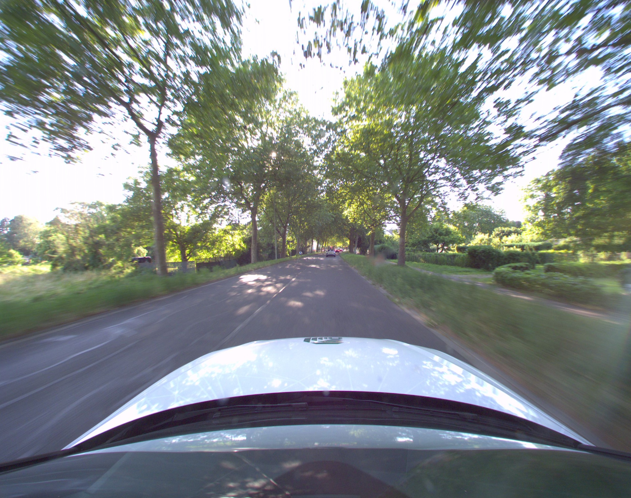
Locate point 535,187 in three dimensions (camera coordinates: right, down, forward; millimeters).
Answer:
(9968, -2762, 10898)

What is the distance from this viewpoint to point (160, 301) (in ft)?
23.4

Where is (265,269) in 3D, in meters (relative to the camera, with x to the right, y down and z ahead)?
(-4.13, 1.65, 17.87)

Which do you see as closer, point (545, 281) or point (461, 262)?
point (545, 281)

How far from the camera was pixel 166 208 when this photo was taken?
84.9 ft

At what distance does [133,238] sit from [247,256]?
17417 millimetres

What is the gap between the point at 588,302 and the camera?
392 inches

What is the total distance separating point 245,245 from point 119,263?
44.3ft

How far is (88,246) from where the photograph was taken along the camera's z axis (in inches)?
949

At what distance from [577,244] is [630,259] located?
253 centimetres

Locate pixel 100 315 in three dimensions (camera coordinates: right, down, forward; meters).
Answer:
(-5.15, 1.58, 5.53)

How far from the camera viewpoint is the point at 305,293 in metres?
8.10

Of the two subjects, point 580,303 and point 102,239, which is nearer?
point 580,303

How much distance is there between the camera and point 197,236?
26.9 meters

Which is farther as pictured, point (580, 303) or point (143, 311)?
point (580, 303)

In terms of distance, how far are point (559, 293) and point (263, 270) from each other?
16.8 meters

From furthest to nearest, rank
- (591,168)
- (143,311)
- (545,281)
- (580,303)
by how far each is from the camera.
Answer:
(545,281)
(580,303)
(591,168)
(143,311)

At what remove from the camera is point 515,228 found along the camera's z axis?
66318mm

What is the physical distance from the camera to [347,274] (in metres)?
14.0

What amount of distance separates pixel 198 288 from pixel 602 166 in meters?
16.2

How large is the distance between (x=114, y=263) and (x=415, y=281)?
2706 cm

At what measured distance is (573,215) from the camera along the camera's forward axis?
464 inches

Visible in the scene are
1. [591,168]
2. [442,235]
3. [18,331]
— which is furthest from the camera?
[442,235]
